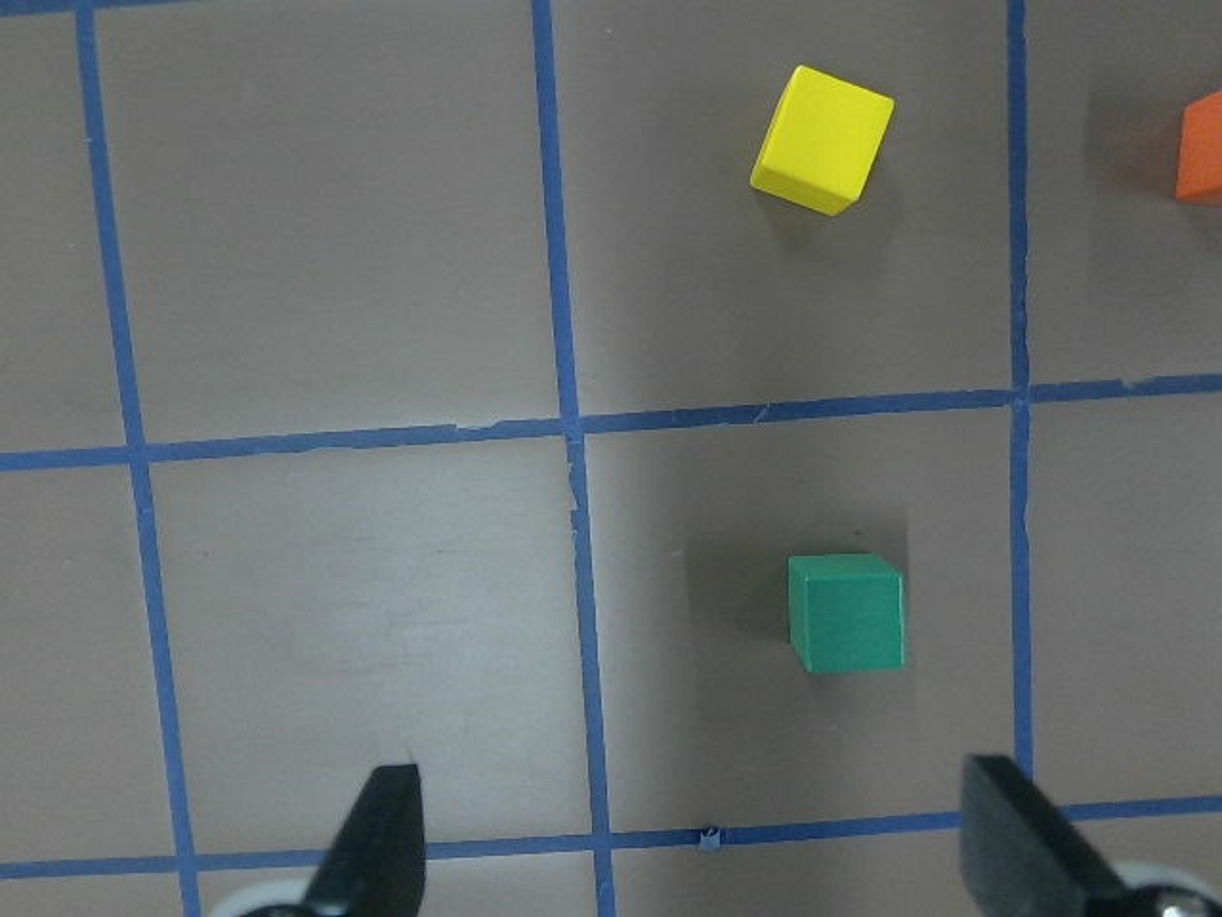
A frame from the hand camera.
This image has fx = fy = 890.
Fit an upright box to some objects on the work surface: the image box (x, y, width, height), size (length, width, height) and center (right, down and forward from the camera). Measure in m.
yellow cube: [750, 65, 144, 151]; [0.055, 0.051, 0.050]; [0.100, -0.152, 0.440] m
green cube: [789, 554, 116, 118]; [0.053, 0.053, 0.051]; [0.119, 0.077, 0.463] m

